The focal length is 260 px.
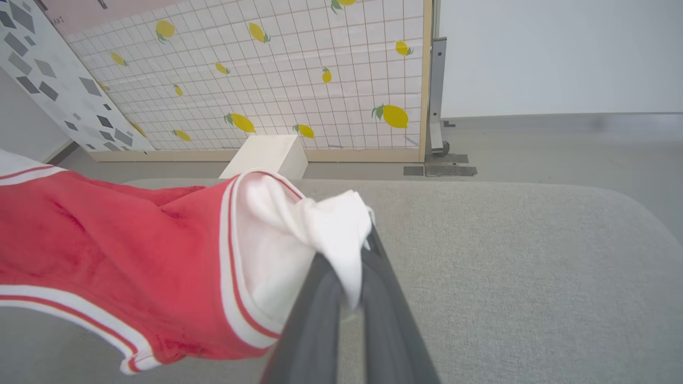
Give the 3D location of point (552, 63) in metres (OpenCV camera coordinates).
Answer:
(0.680, -0.414, 0.831)

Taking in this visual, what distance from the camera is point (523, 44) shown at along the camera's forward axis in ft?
2.66

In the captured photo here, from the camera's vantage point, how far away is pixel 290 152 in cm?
98.3

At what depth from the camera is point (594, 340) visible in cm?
25.7

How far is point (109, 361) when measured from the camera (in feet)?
1.05

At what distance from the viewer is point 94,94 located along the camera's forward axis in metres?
1.08

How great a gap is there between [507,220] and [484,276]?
0.10 meters

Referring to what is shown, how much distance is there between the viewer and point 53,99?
3.772 ft

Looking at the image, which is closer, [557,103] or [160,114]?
[557,103]

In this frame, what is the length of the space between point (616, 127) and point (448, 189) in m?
1.00

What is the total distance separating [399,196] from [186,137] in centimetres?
112.0

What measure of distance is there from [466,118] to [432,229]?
2.717 feet

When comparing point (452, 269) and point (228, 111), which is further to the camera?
point (228, 111)

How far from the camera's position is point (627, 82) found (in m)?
0.82

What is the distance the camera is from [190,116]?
42.27 inches

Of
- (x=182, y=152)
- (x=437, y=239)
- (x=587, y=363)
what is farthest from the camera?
(x=182, y=152)

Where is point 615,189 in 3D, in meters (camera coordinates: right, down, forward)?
(0.831, -0.005, 0.773)
